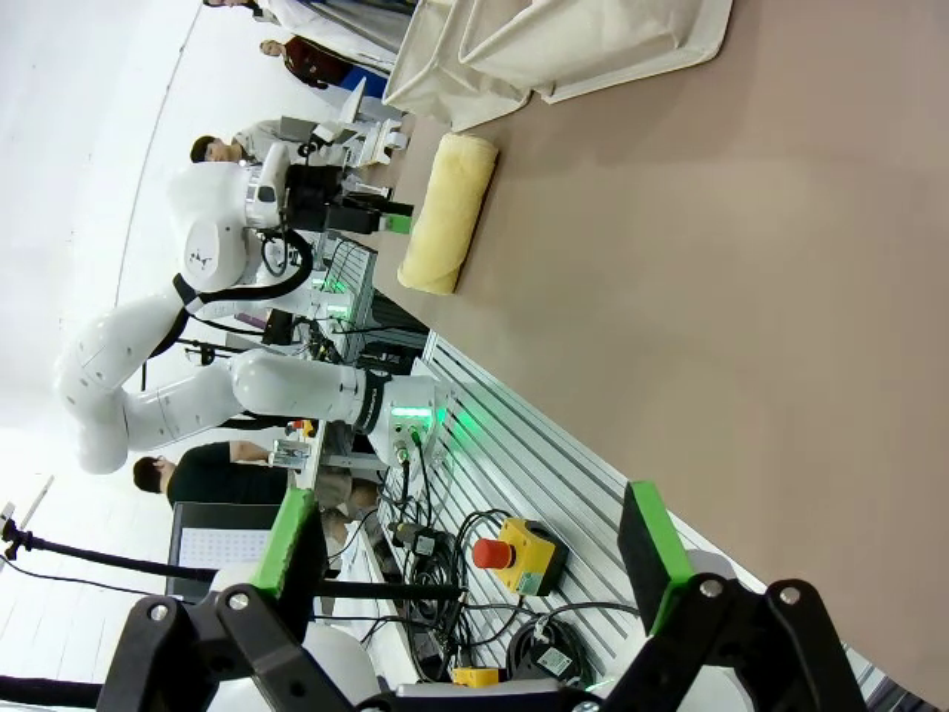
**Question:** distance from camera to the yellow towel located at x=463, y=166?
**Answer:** 64.4 centimetres.

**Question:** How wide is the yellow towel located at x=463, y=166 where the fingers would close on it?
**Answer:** 7.0 centimetres.

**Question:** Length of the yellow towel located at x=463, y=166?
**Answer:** 20.8 centimetres.

